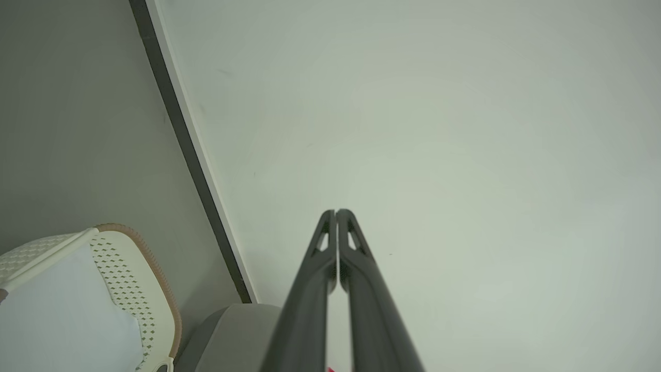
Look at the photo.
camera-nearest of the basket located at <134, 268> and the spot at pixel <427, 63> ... the basket located at <134, 268>
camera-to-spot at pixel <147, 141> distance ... 60.5 cm
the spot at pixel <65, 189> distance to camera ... 41.6 cm
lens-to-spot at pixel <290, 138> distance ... 69.7 cm
